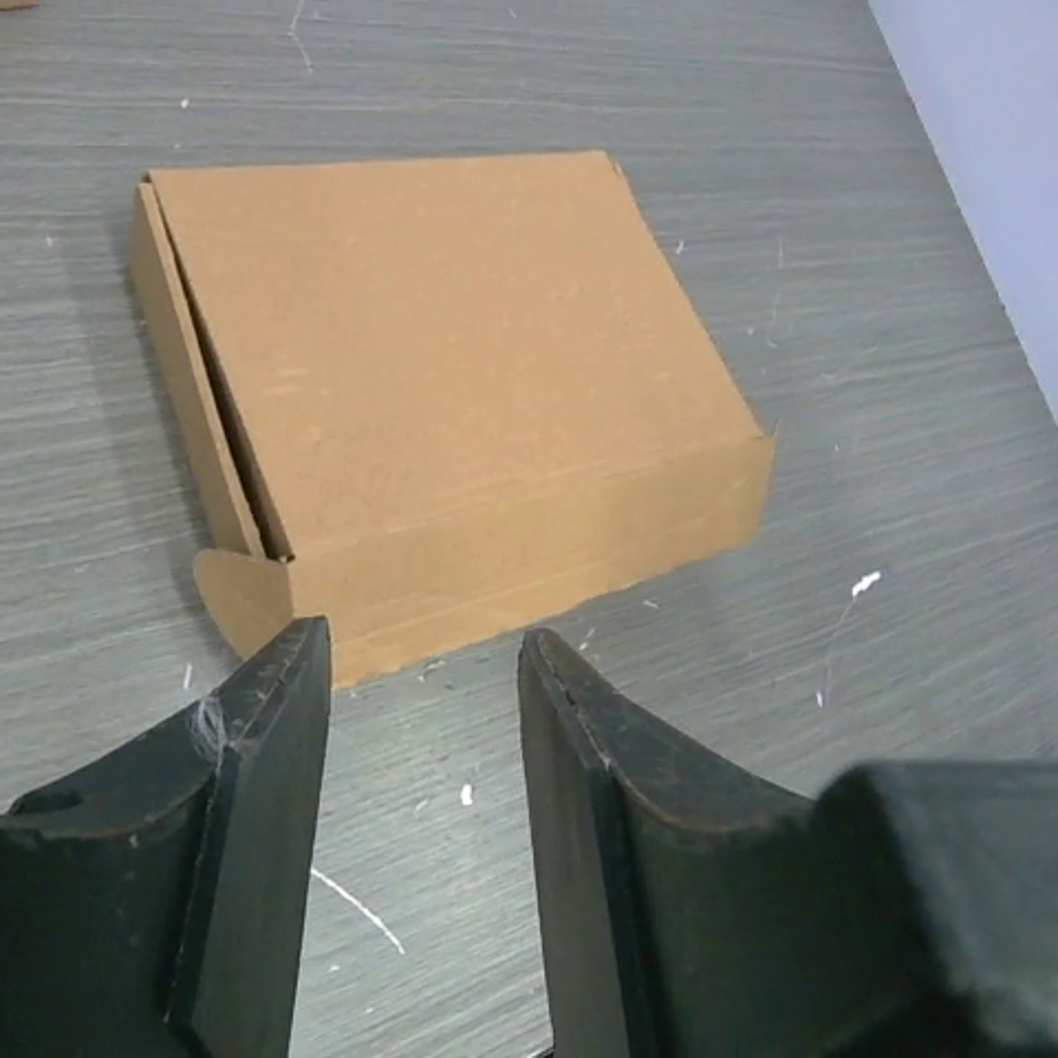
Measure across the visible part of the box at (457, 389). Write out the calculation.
Physical span ≈ 22.6 cm
Endpoints: (411, 162), (507, 628)
Span in pixels = √((507 - 411)² + (628 - 162)²) = 476 px
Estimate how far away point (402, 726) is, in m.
0.40
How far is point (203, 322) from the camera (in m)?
0.34
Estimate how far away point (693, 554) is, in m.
0.42
